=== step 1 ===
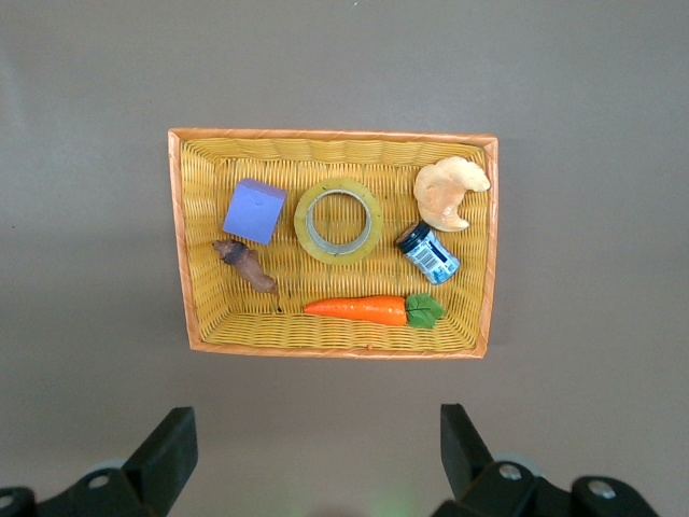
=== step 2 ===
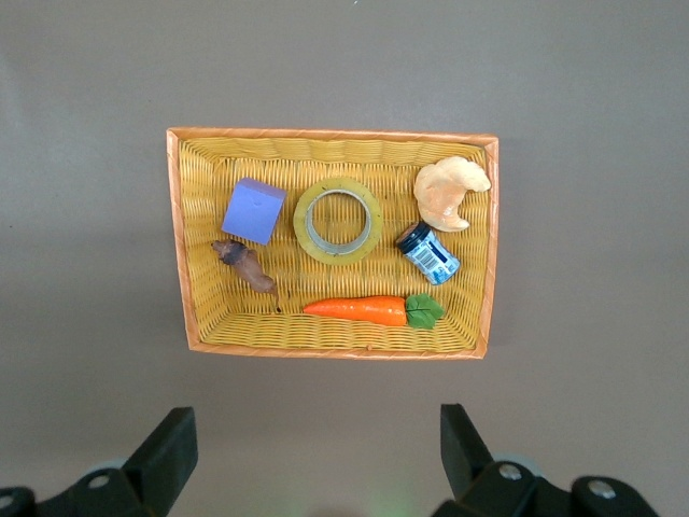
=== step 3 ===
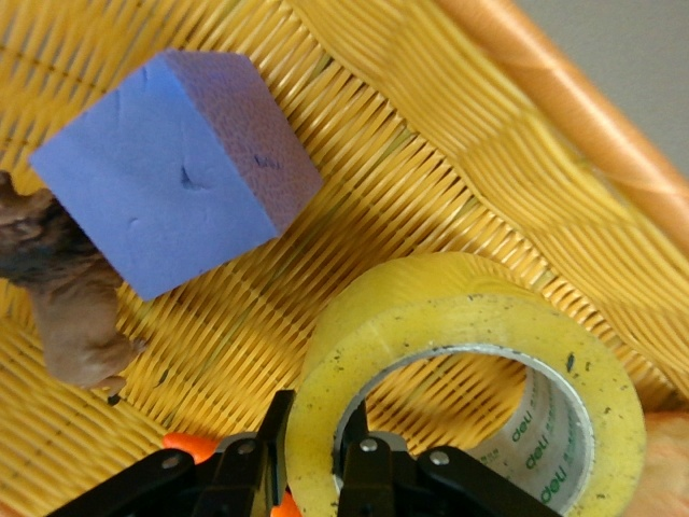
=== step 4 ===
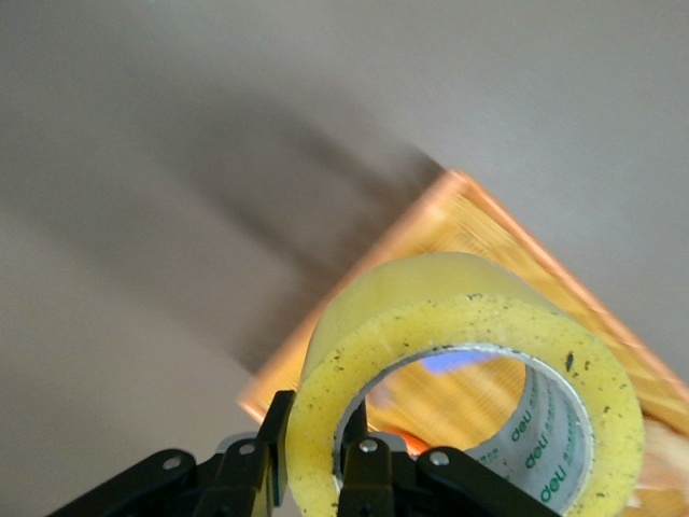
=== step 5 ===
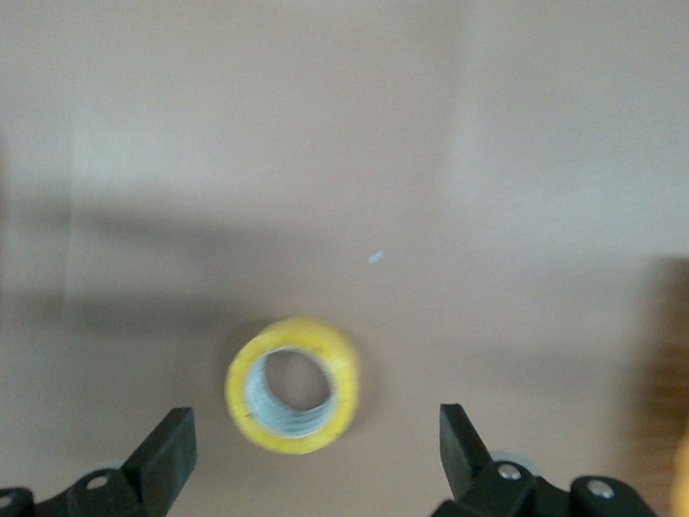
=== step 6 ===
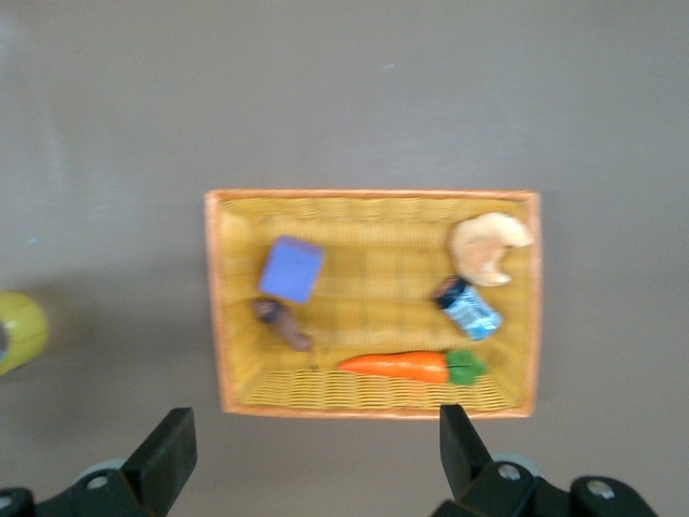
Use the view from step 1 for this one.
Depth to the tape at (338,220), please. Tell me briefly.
57.5 cm or so.
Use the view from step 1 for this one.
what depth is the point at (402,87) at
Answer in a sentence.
Its depth is about 54.1 cm.
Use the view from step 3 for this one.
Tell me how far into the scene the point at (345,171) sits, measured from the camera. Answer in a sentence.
I'd say 17.6 cm.
